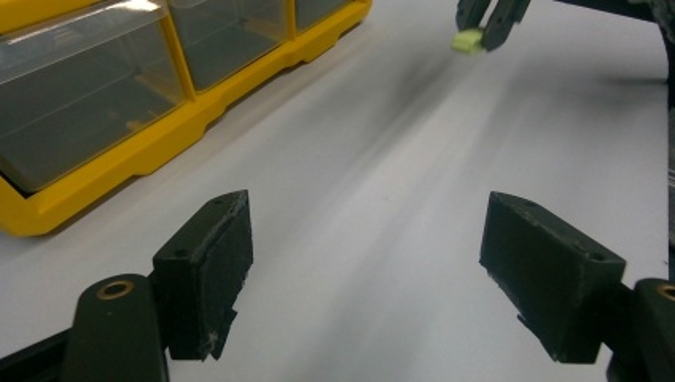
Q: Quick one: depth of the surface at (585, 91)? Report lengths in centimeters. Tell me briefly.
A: Close to 34.6 centimeters.
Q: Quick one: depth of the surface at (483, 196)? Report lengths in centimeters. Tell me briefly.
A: Close to 25.2 centimeters.
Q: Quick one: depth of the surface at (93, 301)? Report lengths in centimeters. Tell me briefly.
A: Close to 6.2 centimeters.
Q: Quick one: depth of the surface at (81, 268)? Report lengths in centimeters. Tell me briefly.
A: Close to 20.1 centimeters.
